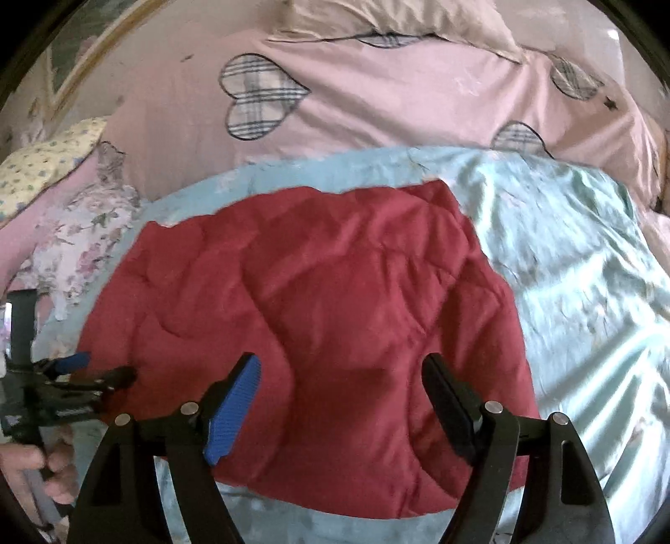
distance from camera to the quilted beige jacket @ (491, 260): Not visible
pixel of the jacket: (318, 301)
closer one (point (124, 330), point (385, 311)): Point (385, 311)
real distance point (344, 397) to point (307, 411): 21 mm
